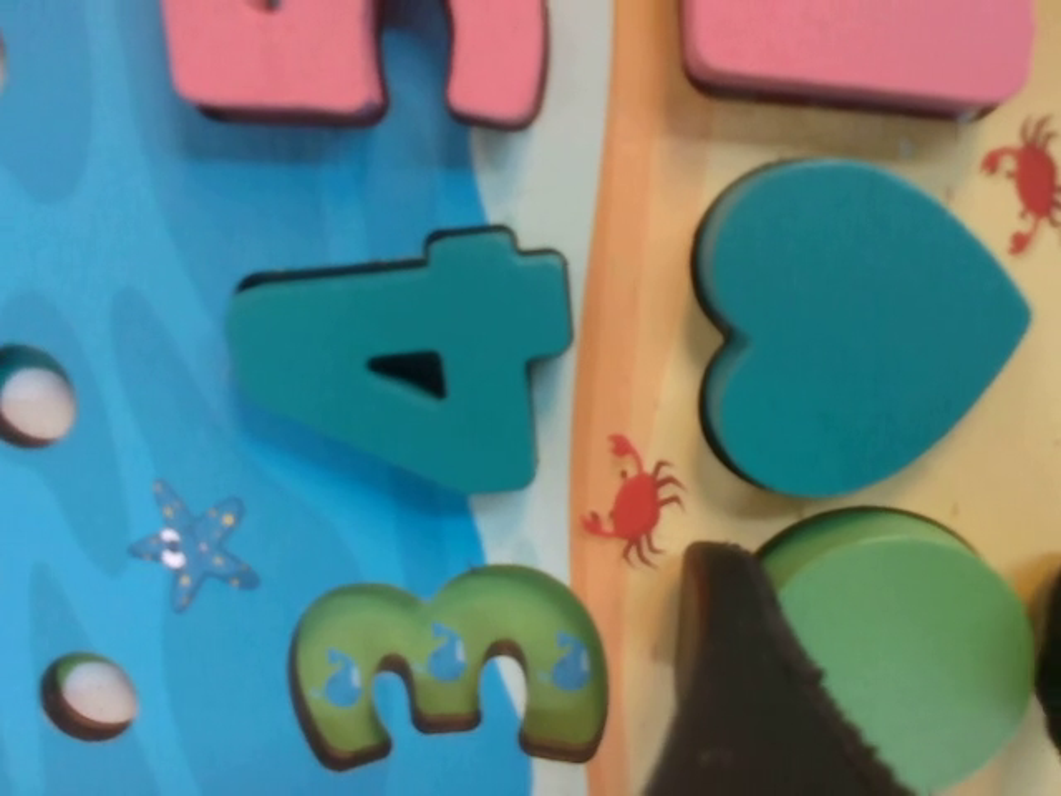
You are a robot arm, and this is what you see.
range to the teal heart at pixel <846, 324> (inches) ... 4.4
distance from camera to the green disc at pixel <904, 655> (inches) ... 4.7
estimated width of the teal heart at pixel <846, 324> (inches) ... 1.4
the green disc at pixel <904, 655> distance from the teal heart at pixel <846, 324> (inches) ... 1.6
